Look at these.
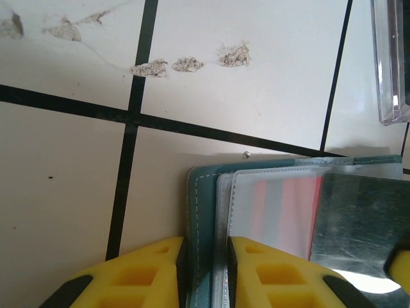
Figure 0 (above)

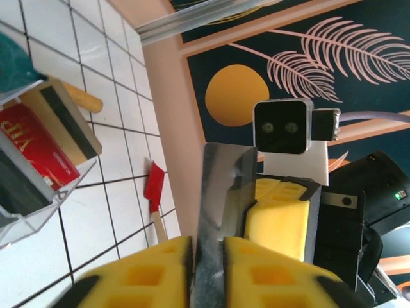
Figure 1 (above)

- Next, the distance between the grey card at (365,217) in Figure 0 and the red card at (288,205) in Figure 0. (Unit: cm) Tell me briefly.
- About 4.5 centimeters, straight-line.
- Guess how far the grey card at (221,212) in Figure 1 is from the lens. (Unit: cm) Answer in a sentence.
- Its depth is about 9.8 centimeters.
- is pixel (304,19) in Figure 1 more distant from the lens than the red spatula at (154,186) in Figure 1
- yes
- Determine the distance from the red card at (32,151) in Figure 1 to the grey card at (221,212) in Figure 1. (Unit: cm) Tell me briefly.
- Roughly 21.4 centimeters.
